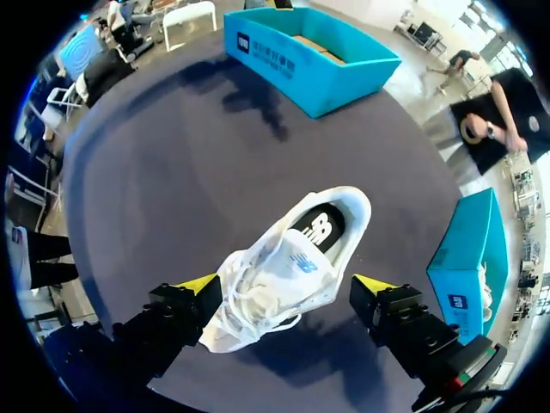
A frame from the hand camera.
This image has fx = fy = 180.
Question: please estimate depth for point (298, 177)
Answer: 29.6 centimetres.

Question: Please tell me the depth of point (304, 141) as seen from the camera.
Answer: 31.3 centimetres.

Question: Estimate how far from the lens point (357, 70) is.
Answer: 22.4 centimetres.

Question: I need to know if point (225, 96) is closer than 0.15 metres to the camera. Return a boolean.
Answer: False

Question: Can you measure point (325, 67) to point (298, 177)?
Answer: 19.2 centimetres.

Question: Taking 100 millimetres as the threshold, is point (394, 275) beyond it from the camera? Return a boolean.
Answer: True

